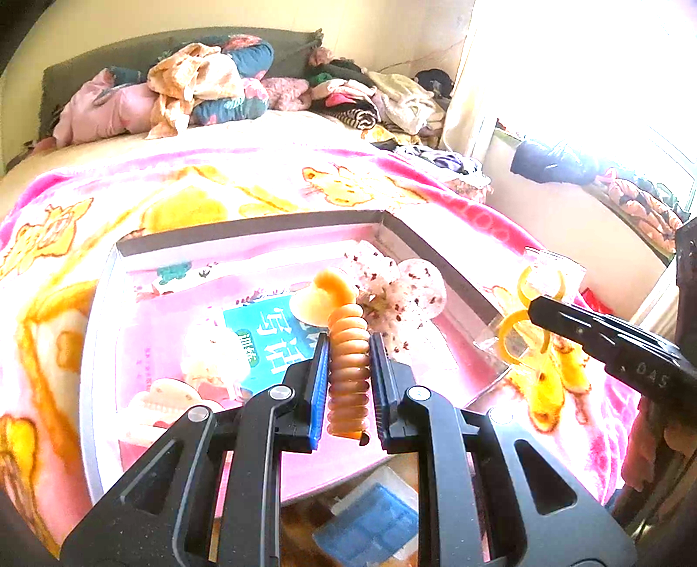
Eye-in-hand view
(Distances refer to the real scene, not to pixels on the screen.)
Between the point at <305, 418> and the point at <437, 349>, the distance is 13 cm.
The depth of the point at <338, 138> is 83 cm.
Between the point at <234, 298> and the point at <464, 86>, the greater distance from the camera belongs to the point at <464, 86>.
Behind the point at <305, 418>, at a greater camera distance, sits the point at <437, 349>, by 11 cm.
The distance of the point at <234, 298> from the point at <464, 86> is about 190 cm.
